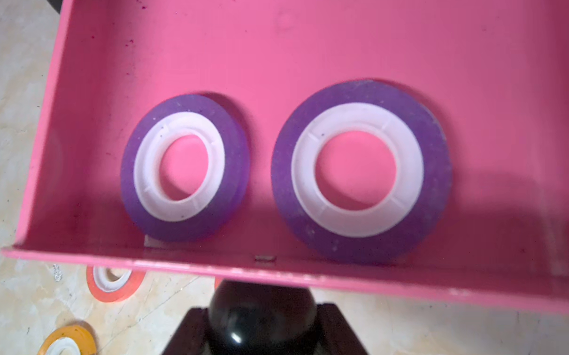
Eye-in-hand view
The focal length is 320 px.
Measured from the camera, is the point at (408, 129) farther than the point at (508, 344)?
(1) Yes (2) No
(2) No
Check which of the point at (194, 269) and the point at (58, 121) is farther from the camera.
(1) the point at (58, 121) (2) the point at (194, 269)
(1) the point at (58, 121)
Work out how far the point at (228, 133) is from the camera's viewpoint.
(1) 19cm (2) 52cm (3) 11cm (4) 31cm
(3) 11cm
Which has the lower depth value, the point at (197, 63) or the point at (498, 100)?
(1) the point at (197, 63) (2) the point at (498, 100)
(2) the point at (498, 100)
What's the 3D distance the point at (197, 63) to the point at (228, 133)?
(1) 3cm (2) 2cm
(1) 3cm
